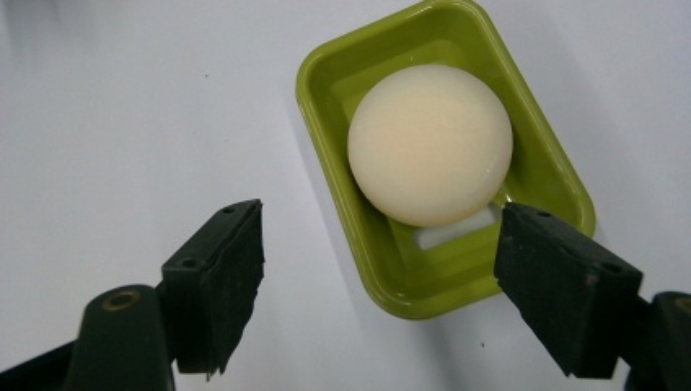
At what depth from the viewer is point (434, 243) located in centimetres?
16.5

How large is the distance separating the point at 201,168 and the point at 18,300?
132mm

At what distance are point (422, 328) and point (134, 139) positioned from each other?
0.197m

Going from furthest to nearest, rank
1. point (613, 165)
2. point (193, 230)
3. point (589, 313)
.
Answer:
point (193, 230) > point (613, 165) > point (589, 313)

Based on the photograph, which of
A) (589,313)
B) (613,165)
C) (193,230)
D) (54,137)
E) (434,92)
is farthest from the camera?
(54,137)

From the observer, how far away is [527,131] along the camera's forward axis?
0.486 feet

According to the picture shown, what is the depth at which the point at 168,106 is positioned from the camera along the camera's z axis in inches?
8.46

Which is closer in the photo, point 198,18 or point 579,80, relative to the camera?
point 579,80

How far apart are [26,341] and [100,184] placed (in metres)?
0.095

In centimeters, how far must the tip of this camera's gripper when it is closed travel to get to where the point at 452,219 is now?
4.0

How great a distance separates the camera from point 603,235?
0.529ft

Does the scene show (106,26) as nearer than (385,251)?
No

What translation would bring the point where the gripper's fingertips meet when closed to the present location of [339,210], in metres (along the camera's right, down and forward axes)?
(-0.011, 0.000, 0.038)

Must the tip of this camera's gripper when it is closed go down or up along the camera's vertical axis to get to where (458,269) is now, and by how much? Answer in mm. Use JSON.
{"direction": "down", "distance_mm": 26}

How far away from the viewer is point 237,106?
0.679 ft

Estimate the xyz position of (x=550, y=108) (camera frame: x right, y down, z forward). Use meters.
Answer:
(0.103, -0.044, 0.177)

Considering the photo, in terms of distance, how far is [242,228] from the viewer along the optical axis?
8.4cm

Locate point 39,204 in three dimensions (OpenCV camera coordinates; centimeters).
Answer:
(-18.8, 0.6, 21.6)

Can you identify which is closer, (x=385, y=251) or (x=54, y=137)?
(x=385, y=251)

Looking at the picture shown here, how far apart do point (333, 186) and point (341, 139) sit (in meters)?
0.028

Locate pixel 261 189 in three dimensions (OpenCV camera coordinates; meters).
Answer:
(-0.045, -0.003, 0.194)

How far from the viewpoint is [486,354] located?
15.9 cm

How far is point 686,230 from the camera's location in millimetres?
156

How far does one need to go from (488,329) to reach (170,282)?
0.473 ft

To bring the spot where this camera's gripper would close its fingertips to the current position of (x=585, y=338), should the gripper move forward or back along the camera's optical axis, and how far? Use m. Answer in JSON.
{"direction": "back", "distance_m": 0.044}

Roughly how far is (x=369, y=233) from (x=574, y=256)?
0.086 metres

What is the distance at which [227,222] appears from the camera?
84 mm
